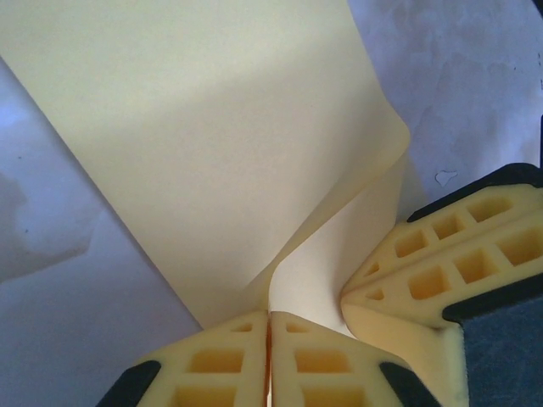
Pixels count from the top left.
**Question:** Which one is closer to the lens, pixel 352,119 or pixel 318,368, in this image? Answer in a sentence.
**Answer:** That's pixel 318,368.

**Question:** The sheet at pixel 212,144 is less than 4cm from camera, true? Reply YES or NO.
**Answer:** NO

**Question:** please estimate depth for pixel 196,348
A rough figure will do. Tell me briefly.
**Answer:** Roughly 7cm from the viewpoint.

**Question:** What's the range from the camera to pixel 343,119? A rough figure will do. Answer in a sentence.
**Answer:** The camera is 11cm from pixel 343,119.

**Question:** distance from pixel 221,147 to pixel 196,348? A rough figure will do. Tell me briefly.
**Answer:** roughly 5cm

**Question:** What's the extra depth of pixel 393,153 beyond pixel 221,147? A rough figure will do. Tell me briefly.
**Answer:** 4cm farther.

